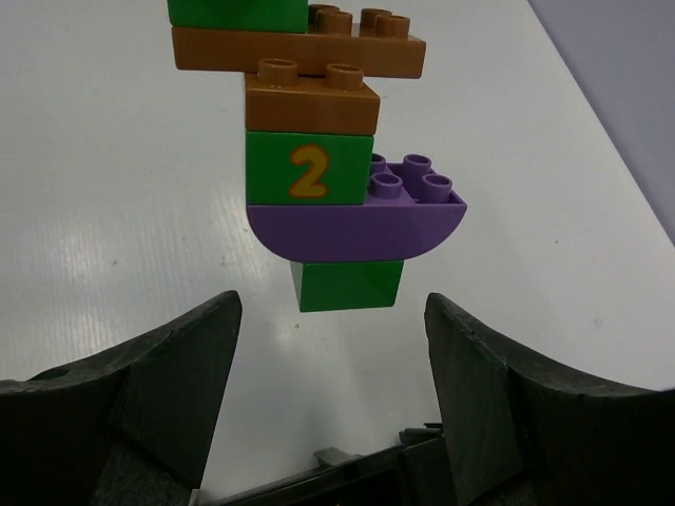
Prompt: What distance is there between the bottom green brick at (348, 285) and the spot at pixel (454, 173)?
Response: 0.310 meters.

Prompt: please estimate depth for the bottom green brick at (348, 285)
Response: 0.125 meters.

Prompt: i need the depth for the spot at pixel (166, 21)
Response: 0.389 meters.

